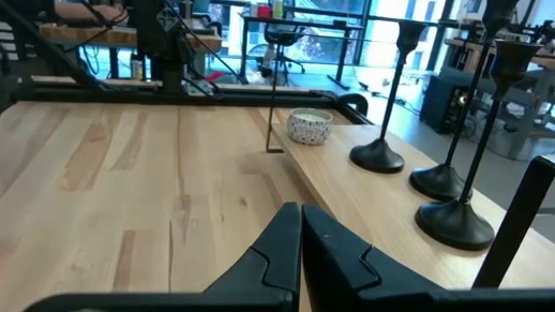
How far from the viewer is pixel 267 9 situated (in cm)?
375.5

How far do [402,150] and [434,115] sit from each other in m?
3.382

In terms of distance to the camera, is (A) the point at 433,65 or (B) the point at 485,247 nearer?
(B) the point at 485,247

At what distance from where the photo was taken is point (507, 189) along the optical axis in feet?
7.987

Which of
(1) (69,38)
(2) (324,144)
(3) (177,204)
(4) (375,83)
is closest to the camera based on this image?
(3) (177,204)

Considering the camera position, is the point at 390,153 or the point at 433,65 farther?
the point at 433,65

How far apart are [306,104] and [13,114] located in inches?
22.13

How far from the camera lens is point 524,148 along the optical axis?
3207mm

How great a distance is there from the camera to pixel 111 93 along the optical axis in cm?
68.5

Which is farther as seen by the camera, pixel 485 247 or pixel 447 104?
pixel 447 104

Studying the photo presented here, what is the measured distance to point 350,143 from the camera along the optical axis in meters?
0.497

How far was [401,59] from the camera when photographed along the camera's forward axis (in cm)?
39.4

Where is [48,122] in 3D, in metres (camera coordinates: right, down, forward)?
(-0.374, -0.054, 0.565)

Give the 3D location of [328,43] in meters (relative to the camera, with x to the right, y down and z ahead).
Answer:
(0.589, -1.301, 4.067)

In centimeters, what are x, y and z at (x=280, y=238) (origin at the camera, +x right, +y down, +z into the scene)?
(0.1, 1.9, 8.0)

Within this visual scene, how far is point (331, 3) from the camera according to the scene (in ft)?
13.023

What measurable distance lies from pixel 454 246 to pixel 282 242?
27.6 cm

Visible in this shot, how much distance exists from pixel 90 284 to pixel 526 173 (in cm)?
30.5

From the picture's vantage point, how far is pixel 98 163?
460 millimetres

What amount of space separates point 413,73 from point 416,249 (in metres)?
4.473

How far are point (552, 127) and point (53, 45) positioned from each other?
4.031 meters

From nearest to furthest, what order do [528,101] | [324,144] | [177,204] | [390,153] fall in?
[177,204] → [390,153] → [324,144] → [528,101]

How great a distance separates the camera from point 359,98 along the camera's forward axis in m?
0.811
